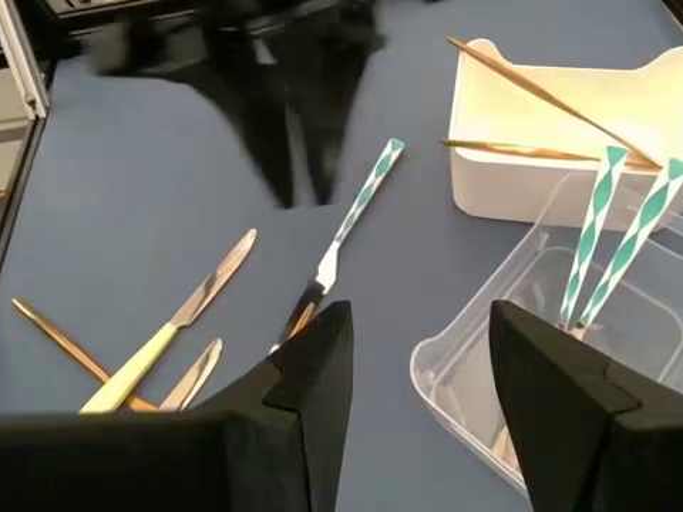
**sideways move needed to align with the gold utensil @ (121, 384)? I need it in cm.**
left by 20.1 centimetres

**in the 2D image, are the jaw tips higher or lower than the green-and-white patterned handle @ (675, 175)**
lower

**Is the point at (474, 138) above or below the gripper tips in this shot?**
above

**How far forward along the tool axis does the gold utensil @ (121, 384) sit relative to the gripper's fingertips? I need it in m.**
0.192 metres

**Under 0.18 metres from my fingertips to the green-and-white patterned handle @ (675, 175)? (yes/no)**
no

